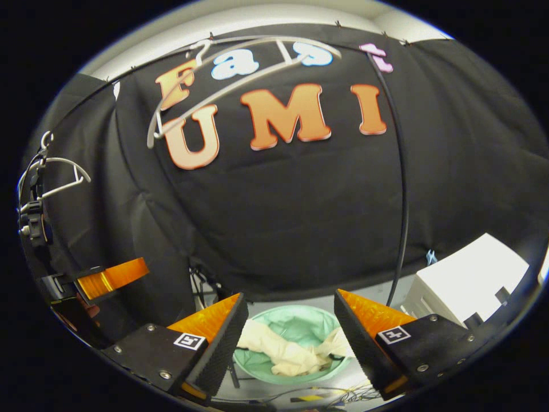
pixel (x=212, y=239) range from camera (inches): 39.4
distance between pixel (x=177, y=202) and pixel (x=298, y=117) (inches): 31.9
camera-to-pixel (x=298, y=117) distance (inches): 29.4
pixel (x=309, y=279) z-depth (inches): 44.6
